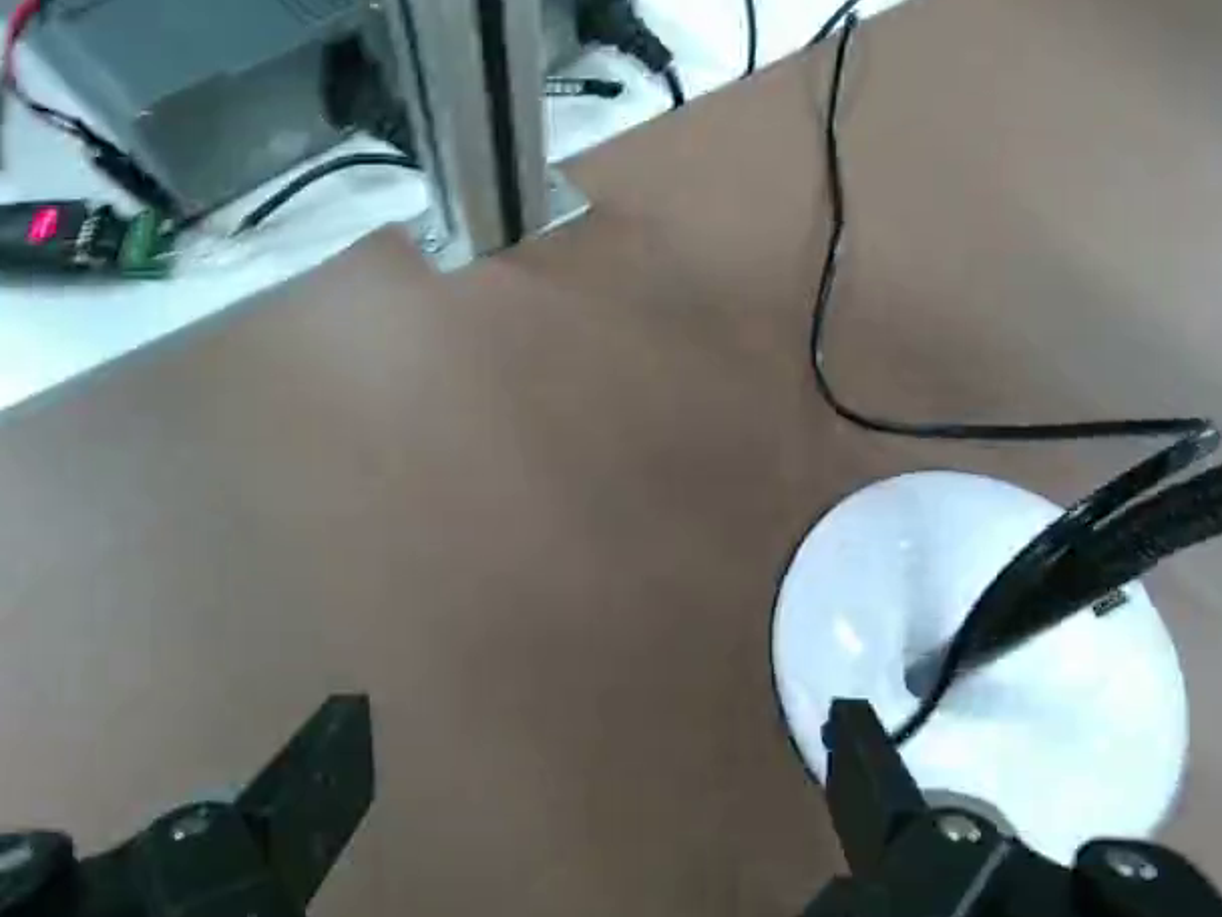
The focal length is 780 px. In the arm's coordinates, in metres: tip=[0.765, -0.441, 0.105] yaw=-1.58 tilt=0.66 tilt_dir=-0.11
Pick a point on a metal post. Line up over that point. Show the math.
Metal post: at (473, 107)
Where the gripper would land: (601, 782)
Offset right in the image ≈ -0.054 m
Offset up in the image ≈ 0.210 m
Image right, in the arm's axes = (cos(yaw), sin(yaw)) = (cos(-1.58), sin(-1.58)) = (-0.009, -1.000)
Image up, in the arm's axes = (-sin(yaw), cos(yaw)) = (1.000, -0.009)
Move = offset right × image right + offset up × image up = -0.054 × (-0.009, -1.000) + 0.210 × (1.000, -0.009) = (0.210, 0.052) m
New position = tip + move = (0.765, -0.441) + (0.210, 0.052) = (0.975, -0.389) m
Distance to move = √(0.210² + 0.052²) = 0.216 m
Already lined up (within 0.02 m)? 0.216 ≥ 0.02, so no
